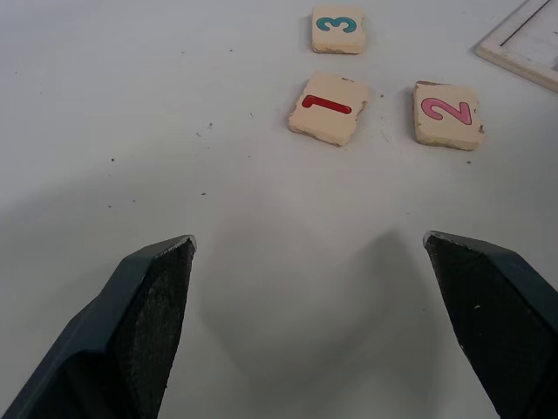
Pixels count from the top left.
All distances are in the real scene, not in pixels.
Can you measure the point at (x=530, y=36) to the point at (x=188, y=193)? 19.8 cm.
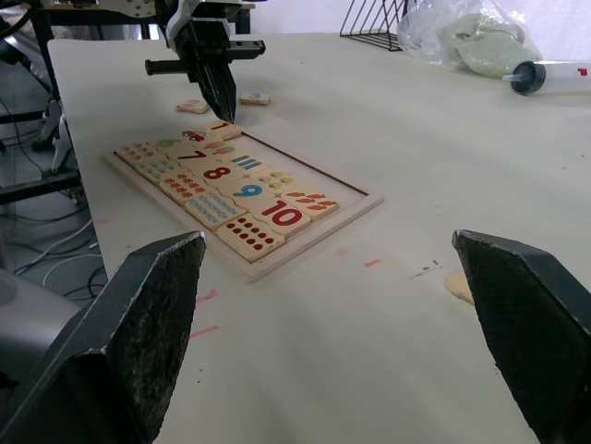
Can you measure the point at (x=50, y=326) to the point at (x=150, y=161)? 21.7 cm.
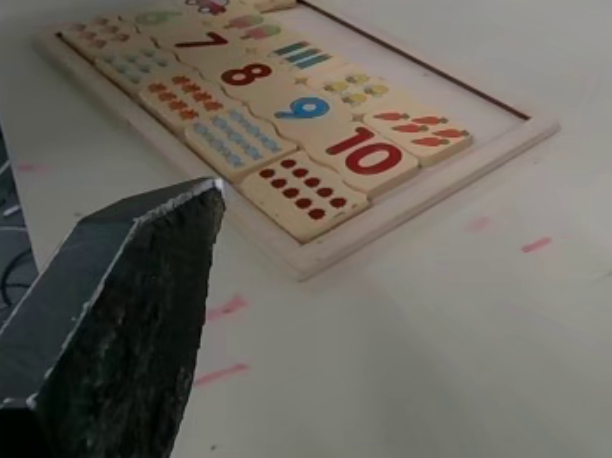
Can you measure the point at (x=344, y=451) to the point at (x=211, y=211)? 8.2 cm.
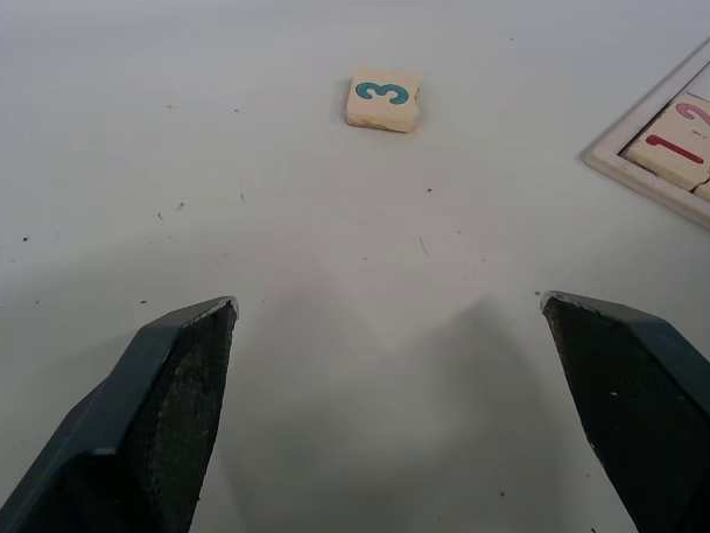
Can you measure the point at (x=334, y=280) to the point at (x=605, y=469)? 7.2 cm.
